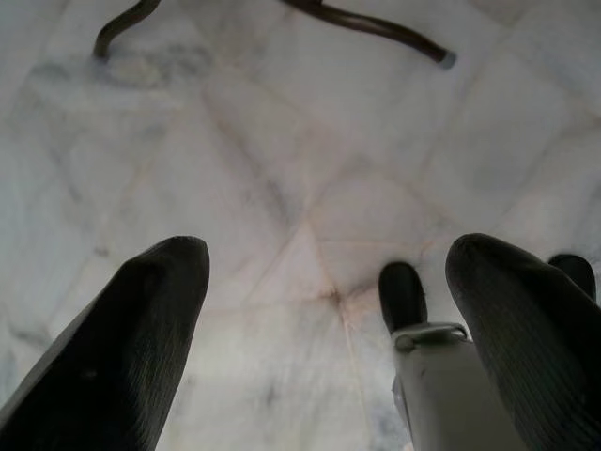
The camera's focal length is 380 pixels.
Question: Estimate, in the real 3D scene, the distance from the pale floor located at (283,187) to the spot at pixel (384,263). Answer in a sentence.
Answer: A straight line from the pale floor located at (283,187) to the spot at pixel (384,263) would be 8.6 in long.

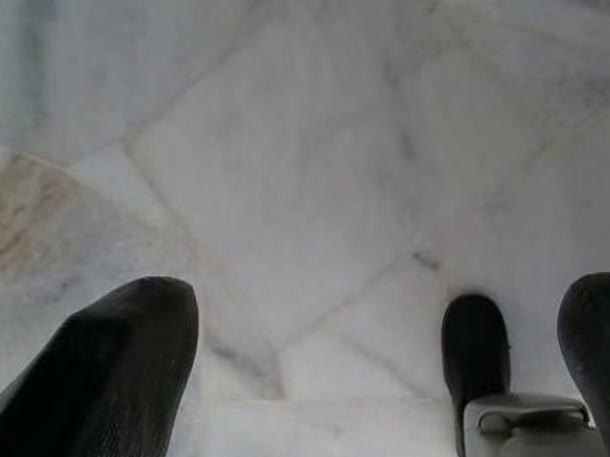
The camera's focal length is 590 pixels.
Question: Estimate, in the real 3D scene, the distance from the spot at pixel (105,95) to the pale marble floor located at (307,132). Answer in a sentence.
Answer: A straight line from the spot at pixel (105,95) to the pale marble floor located at (307,132) would be 10.2 in long.

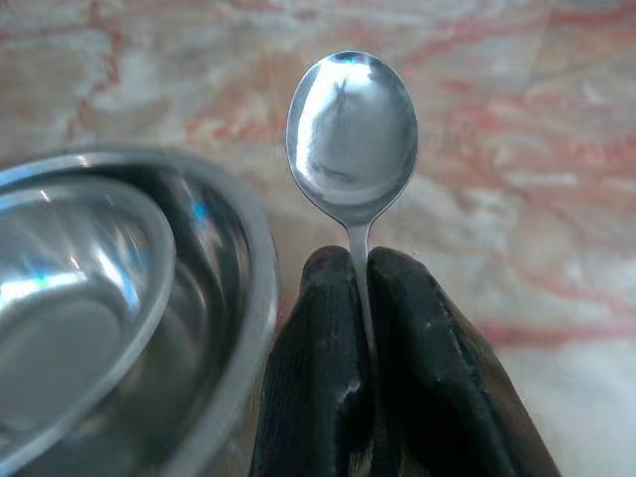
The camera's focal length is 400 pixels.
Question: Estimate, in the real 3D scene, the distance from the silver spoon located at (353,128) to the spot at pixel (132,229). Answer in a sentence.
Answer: A straight line from the silver spoon located at (353,128) to the spot at pixel (132,229) would be 3.7 in long.

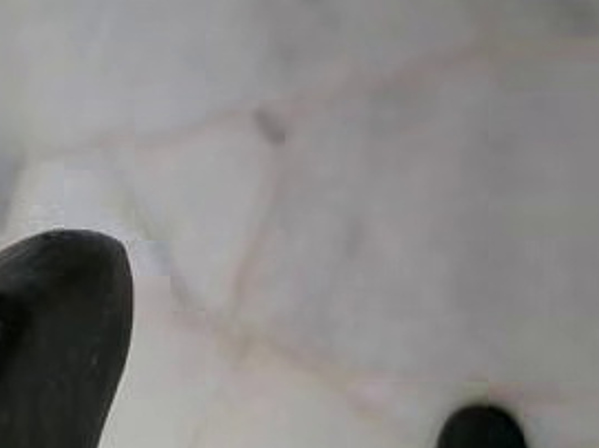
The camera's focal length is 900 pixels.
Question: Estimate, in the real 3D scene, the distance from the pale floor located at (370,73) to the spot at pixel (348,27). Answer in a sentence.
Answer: A straight line from the pale floor located at (370,73) to the spot at pixel (348,27) would be 1.8 in long.

